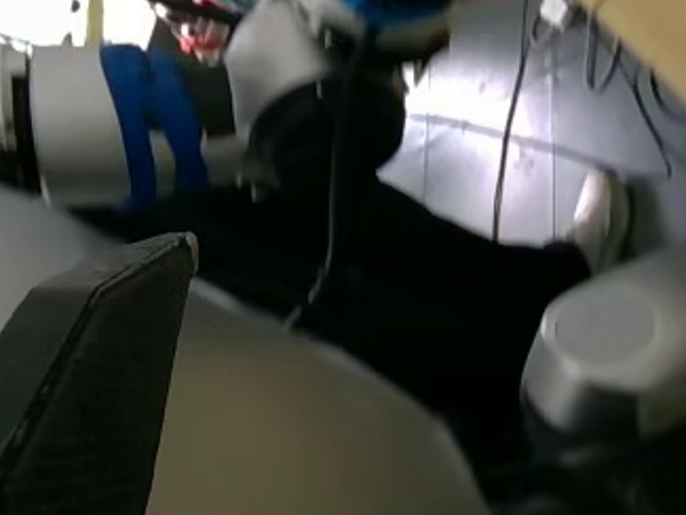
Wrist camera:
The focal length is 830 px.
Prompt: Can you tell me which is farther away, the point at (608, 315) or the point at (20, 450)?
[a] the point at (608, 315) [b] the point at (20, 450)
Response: a

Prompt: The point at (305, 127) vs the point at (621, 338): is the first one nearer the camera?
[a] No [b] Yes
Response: b

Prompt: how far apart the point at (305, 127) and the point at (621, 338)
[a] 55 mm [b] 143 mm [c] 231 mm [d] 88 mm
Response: c

